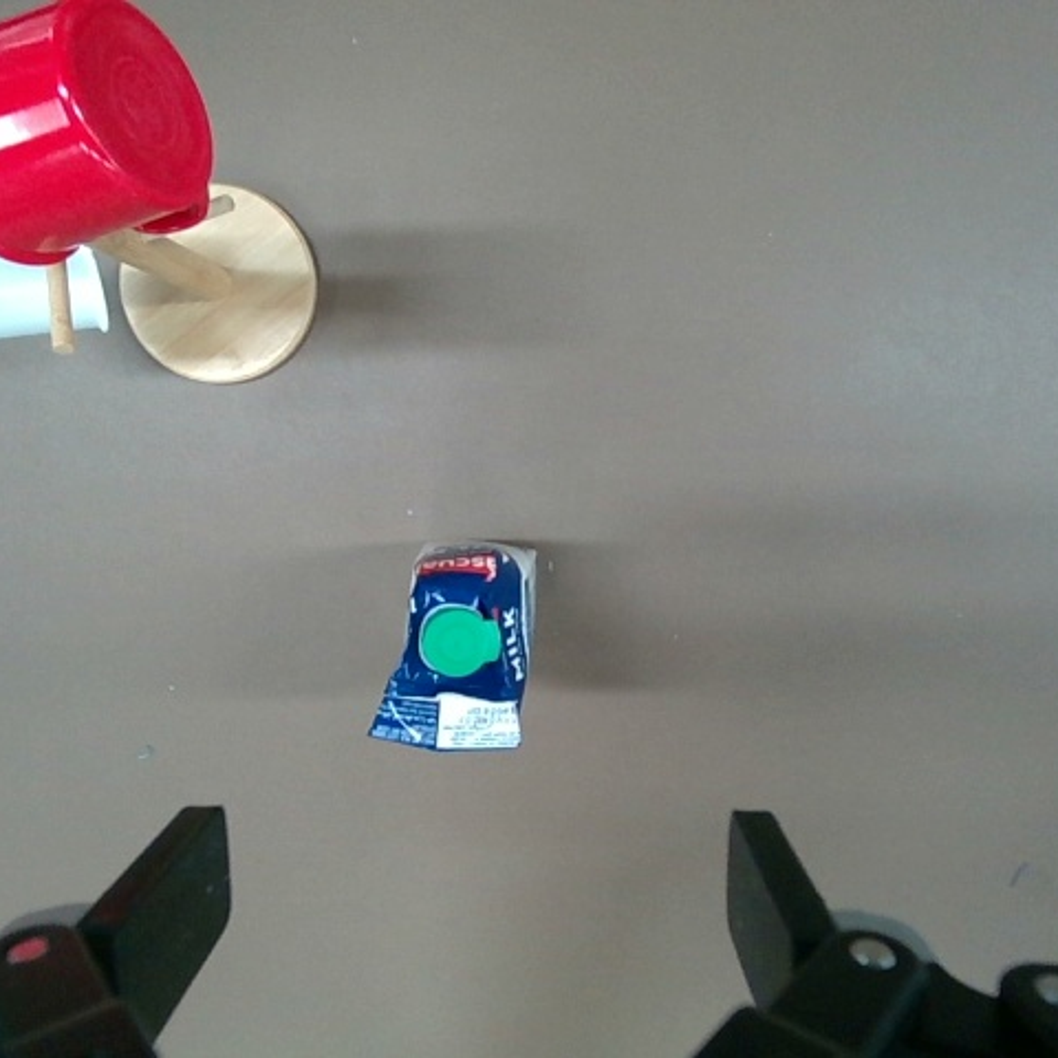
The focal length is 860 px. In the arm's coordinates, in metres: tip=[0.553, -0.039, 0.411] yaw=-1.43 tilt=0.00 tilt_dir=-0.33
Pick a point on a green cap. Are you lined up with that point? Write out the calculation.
Green cap: pixel (459, 640)
Spot straight below the gripper: (510, 619)
Error right in the image ≈ -0.022 m
Error up in the image ≈ -0.003 m
Image right, in the arm's axes = (cos(yaw), sin(yaw)) = (cos(-1.43), sin(-1.43)) = (0.140, -0.990)
Image up, in the arm's axes = (-sin(yaw), cos(yaw)) = (0.990, 0.140)
Move = error right × image right + error up × image up = -0.022 × (0.140, -0.990) + (-0.003) × (0.990, 0.140) = (-0.006, 0.021) m
Goal = tip + move = (0.553, -0.039) + (-0.006, 0.021) = (0.547, -0.018) m
Length of the move = √((-0.006)² + 0.021²) = 0.022 m
Lined up (within 0.02 m)? 0.022 ≥ 0.02, so no
